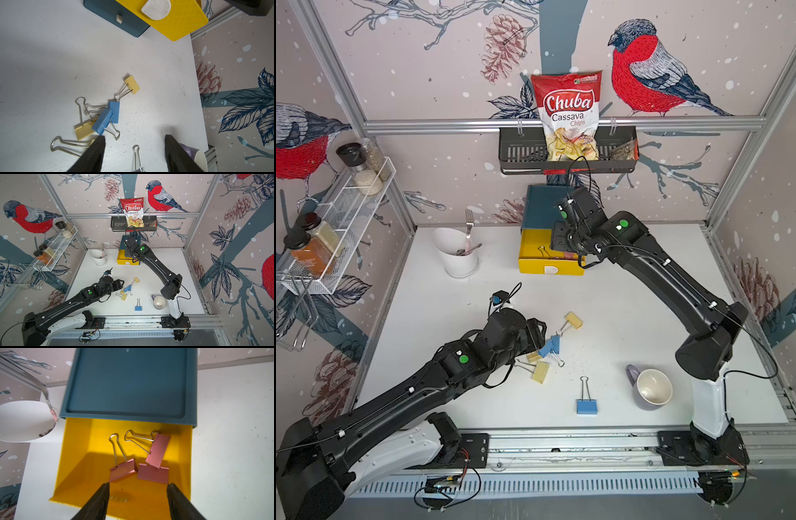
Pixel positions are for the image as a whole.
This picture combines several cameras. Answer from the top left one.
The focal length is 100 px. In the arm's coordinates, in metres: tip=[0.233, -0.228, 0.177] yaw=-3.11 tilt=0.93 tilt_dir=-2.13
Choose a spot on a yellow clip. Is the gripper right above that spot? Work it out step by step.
Yellow clip: at (84, 131)
Going straight down, the gripper lands at: (95, 124)
Offset right in the image ≈ -0.017 m
Offset up in the image ≈ -0.013 m
Image right, in the arm's axes = (cos(yaw), sin(yaw)) = (cos(-3.11), sin(-3.11)) = (-1.000, -0.032)
Image up, in the arm's axes = (-sin(yaw), cos(yaw)) = (0.032, -1.000)
Move = offset right * image right + offset up * image up = -0.017 * (-1.000, -0.032) + (-0.013) * (0.032, -1.000) = (0.017, 0.014) m
Goal = tip + move = (0.233, -0.228) + (0.017, 0.014) = (0.250, -0.214) m
Length of the move = sqrt(0.017^2 + 0.014^2) = 0.022 m
Lined up (within 0.02 m)? 0.022 >= 0.02, so no
